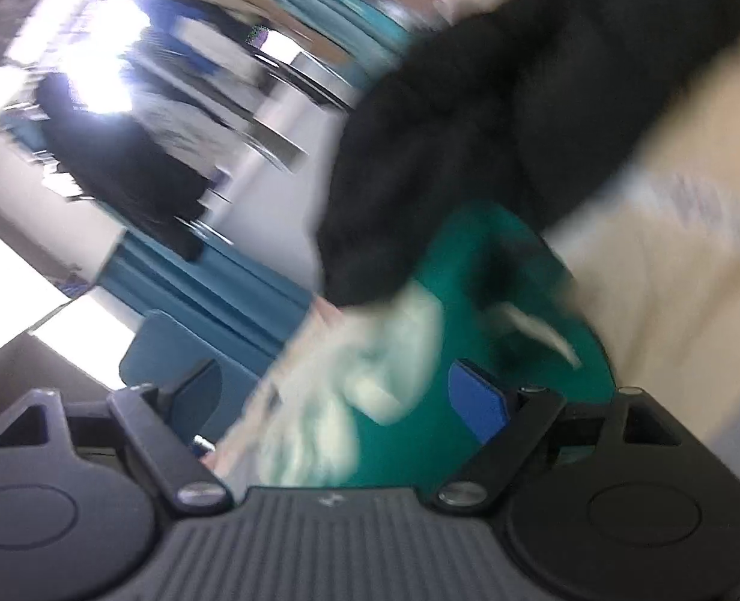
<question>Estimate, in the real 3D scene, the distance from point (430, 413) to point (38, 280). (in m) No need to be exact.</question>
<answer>2.1 metres</answer>
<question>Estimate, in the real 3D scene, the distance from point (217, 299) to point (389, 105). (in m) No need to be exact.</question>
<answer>2.0 metres</answer>
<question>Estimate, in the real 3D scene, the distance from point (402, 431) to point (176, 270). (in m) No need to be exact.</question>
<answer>2.3 metres</answer>
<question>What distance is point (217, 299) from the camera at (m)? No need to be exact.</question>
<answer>2.3 metres</answer>
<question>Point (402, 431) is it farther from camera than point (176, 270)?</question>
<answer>no</answer>
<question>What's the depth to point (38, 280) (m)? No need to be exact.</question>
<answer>1.7 metres</answer>
